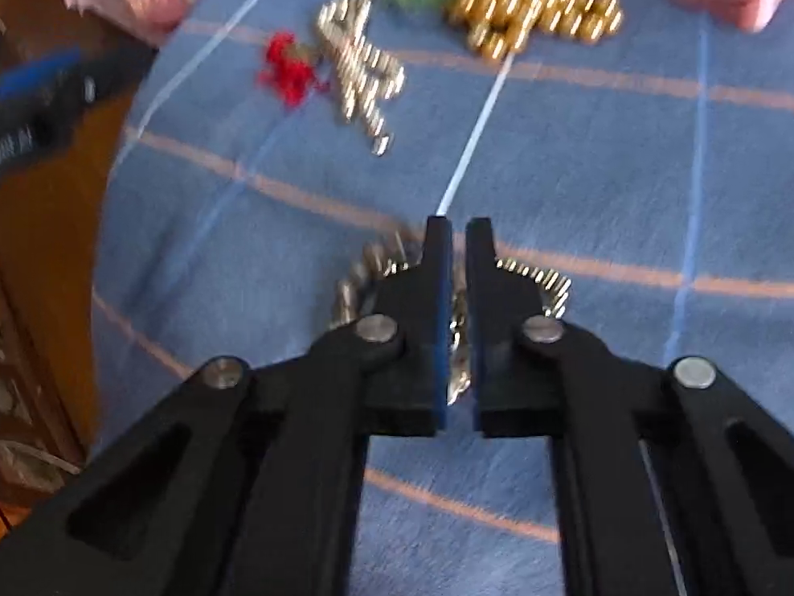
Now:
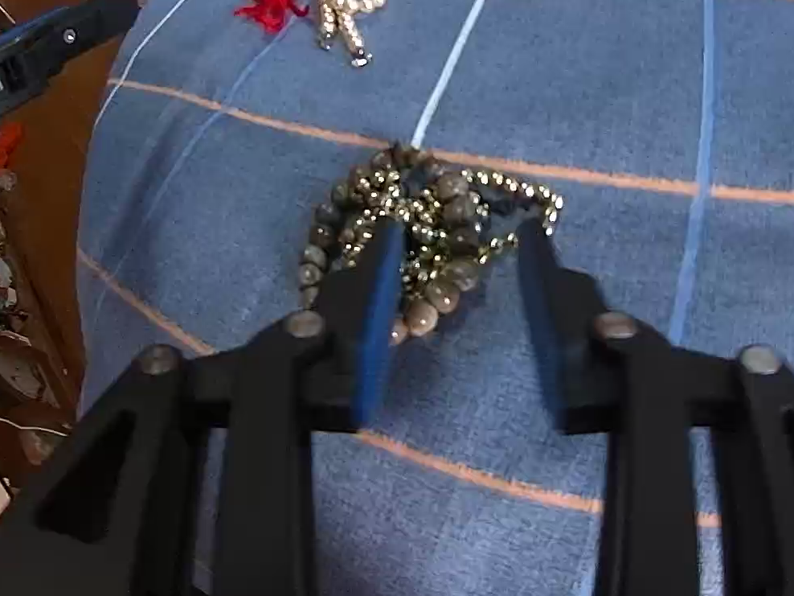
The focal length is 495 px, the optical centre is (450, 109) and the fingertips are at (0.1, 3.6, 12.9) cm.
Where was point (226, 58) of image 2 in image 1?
[247, 125]
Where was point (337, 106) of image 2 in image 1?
[360, 189]
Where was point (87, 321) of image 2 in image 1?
[105, 370]
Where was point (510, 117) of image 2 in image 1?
[522, 210]
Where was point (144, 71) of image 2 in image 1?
[163, 129]
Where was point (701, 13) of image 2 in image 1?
[696, 116]
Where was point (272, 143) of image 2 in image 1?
[297, 217]
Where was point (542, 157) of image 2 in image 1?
[550, 247]
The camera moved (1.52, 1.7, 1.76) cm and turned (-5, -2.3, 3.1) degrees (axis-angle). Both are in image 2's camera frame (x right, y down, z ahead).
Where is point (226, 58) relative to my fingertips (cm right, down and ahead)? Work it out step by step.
Match in image 1: (247, 125)
Lens distortion: too large to triangulate
Depth ≈ 21.6 cm
Right of the camera ≈ -10.6 cm
Down from the camera ≈ -2.4 cm
Offset = (right, down, depth) - fingertips = (-10.6, -2.4, 21.6) - (0.1, 3.6, 12.9) = (-10.7, -6.0, 8.7) cm
Between the fingers? no
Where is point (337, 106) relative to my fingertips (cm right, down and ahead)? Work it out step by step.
Match in image 1: (360, 189)
Lens distortion: small
With the camera's turn undone = (360, 189) rotated by (5, 2.3, -3.1) degrees = (384, 149)
Shift in x = 384 - 337 = 47 px
Pixels from centre = 384 - 450 = -66 px
Depth = (focal length * move right - pixels from centre * move ahead) / shift = (495 * 1.52 - (-66) * 1.76) / 47 = (752.4 - (-116.16)) / 47 = 868.56 / 47 = 18.5 cm
Right of the camera = (x - centre x) * depth / focal length = (337 - 450) * 18.5 / 495 = -4.2 cm
Down from the camera = (y - centre y) * depth / focal length = (106 - 109) * 18.5 / 495 = -0.1 cm
Offset = (right, down, depth) - fingertips = (-4.2, -0.1, 18.5) - (0.1, 3.6, 12.9) = (-4.3, -3.7, 5.6) cm
Between the fingers? no
